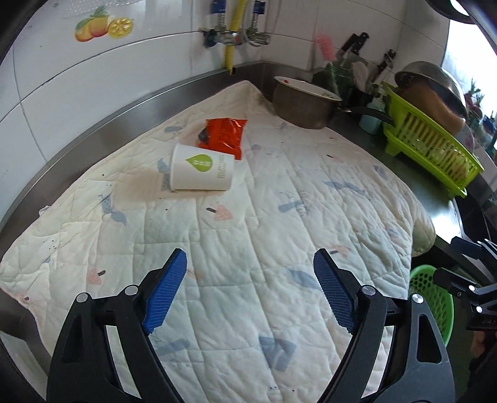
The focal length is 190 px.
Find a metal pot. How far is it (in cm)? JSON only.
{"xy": [303, 104], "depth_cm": 39.6}
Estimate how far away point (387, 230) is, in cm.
26.5
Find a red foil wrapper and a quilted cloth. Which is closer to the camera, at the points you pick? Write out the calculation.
Red foil wrapper: pixel (223, 138), depth ≈ 32.7 cm
Quilted cloth: pixel (248, 236), depth ≈ 24.5 cm
Compare the depths: 24.5 < 32.7
Answer: quilted cloth
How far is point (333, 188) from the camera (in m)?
0.315
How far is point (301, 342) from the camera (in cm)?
16.4
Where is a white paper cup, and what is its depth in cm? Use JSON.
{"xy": [202, 171], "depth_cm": 24.0}
